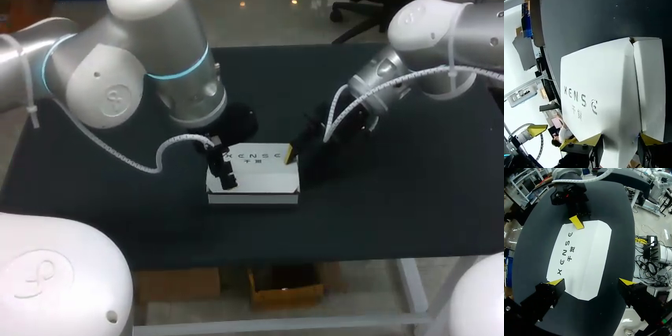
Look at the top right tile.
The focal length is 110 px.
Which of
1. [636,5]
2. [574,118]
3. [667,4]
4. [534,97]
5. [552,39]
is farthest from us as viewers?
[534,97]

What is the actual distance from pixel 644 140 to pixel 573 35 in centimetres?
24.4

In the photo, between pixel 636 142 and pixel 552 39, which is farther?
pixel 552 39

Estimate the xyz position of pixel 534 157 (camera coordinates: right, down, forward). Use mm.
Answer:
(-2057, 2307, 3002)

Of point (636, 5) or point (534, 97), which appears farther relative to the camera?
point (534, 97)

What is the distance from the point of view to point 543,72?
1303 mm

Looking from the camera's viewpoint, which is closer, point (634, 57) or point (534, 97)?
point (634, 57)

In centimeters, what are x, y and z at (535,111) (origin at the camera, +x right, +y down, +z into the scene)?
(-169.1, 76.7, 321.7)

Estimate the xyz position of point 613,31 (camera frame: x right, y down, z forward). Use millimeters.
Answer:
(28, -68, 133)

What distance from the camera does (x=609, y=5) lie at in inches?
4.73

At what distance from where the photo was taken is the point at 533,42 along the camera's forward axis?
231.8 cm

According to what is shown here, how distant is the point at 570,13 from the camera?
223mm

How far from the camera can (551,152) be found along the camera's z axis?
3172 millimetres

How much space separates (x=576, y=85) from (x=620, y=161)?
0.105 m

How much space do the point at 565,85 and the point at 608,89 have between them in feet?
0.377

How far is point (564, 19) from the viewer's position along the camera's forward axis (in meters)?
0.263

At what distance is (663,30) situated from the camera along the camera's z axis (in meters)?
0.076

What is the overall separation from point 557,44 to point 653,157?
0.421 meters

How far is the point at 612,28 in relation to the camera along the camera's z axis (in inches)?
5.19

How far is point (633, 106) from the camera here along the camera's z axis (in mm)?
83

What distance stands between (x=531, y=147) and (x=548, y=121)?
117.3cm

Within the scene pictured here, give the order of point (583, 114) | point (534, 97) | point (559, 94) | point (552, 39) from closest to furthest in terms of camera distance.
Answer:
point (583, 114) < point (552, 39) < point (559, 94) < point (534, 97)

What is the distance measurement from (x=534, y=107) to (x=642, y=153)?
3.641m
